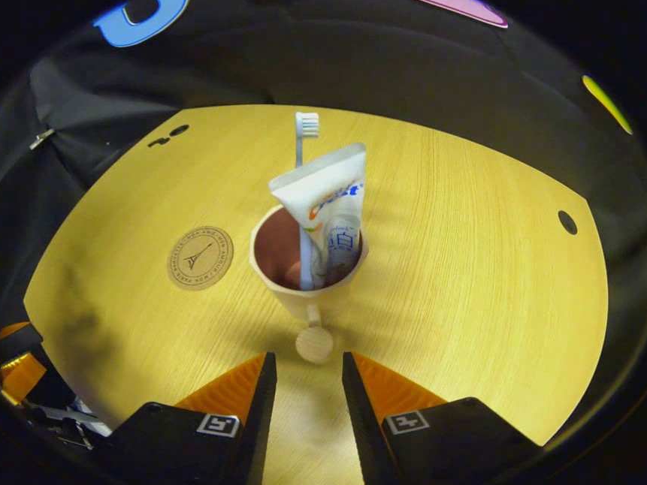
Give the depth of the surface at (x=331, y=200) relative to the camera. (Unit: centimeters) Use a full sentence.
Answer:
Along the camera's viewing axis, the surface at (x=331, y=200) is 10.7 cm out.
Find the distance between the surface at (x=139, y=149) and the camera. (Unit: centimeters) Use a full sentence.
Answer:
The camera is separated from the surface at (x=139, y=149) by 44.3 cm.
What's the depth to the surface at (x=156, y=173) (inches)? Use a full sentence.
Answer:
The surface at (x=156, y=173) lies at roughly 14.4 in from the camera.
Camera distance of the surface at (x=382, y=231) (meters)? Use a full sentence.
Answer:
From the lens, the surface at (x=382, y=231) is about 0.264 m away.
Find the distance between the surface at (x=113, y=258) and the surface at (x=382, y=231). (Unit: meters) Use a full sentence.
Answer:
The real-world distance between the surface at (x=113, y=258) and the surface at (x=382, y=231) is approximately 0.387 m.
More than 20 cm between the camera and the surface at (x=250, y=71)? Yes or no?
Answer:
yes
